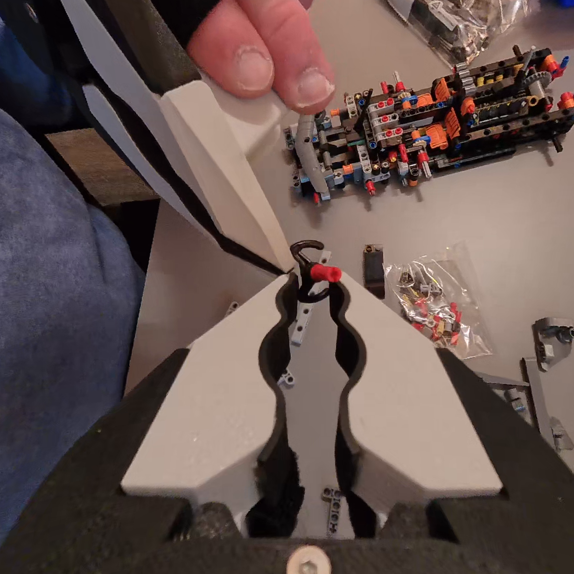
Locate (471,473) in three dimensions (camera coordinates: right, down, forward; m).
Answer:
(0.032, 0.033, 0.061)

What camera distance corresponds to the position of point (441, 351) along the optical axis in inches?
3.54

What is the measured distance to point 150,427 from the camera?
0.241ft

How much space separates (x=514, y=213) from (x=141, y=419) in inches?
13.36

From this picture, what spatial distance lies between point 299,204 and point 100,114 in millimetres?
228

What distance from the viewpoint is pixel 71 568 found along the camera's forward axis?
2.07 inches

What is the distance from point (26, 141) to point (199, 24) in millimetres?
277

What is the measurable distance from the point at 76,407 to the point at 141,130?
252mm

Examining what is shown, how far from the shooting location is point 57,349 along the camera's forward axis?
0.964 feet

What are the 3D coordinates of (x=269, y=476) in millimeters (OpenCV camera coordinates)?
(-3, 37, 71)

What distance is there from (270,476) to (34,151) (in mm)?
357

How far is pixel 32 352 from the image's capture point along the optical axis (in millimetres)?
277

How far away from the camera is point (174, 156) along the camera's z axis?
0.407 feet

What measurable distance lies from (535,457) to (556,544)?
1.5cm

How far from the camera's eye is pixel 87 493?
0.204 feet

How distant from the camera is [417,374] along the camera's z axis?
83mm

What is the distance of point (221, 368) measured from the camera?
0.087 meters

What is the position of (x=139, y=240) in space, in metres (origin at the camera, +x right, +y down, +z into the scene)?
(-0.184, -0.055, 0.494)
